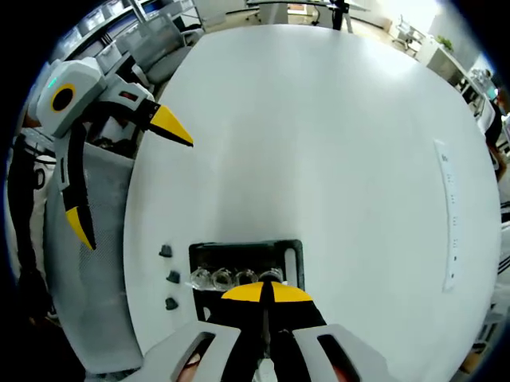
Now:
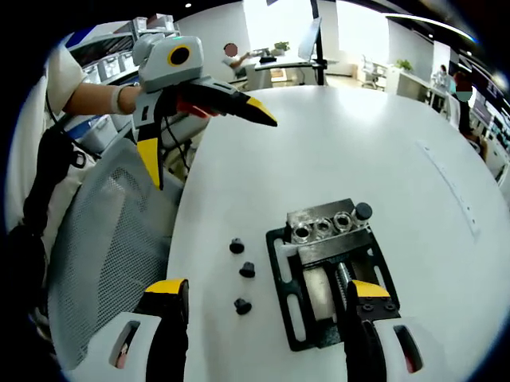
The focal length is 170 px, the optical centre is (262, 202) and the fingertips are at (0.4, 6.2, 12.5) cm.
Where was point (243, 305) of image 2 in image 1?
[170, 304]
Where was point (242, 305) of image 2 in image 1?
[170, 303]
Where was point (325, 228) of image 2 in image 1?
[224, 282]
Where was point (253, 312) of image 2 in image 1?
[177, 309]
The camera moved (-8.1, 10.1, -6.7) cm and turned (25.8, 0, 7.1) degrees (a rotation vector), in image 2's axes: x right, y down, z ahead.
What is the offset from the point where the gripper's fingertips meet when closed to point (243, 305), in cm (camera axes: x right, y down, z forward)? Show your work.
Same point in image 1: (170, 304)
Lens distortion: too large to triangulate
Depth by eye ~ 15.7 cm
Right of the camera ~ -2.1 cm
Down from the camera ~ 11.1 cm
From the fingertips = (right, down, depth) - fingertips = (-2.1, 11.1, 15.7) - (0.4, 6.2, 12.5) = (-2.5, 4.9, 3.2) cm
Would the fingertips close on that exact spot? no
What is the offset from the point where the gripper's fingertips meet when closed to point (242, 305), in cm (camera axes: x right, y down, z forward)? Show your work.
Same point in image 1: (170, 303)
Lens distortion: too large to triangulate
Depth by eye ~ 15.7 cm
Right of the camera ~ -2.2 cm
Down from the camera ~ 11.1 cm
From the fingertips = (right, down, depth) - fingertips = (-2.2, 11.1, 15.7) - (0.4, 6.2, 12.5) = (-2.6, 4.9, 3.2) cm
Would the fingertips close on that exact spot? no
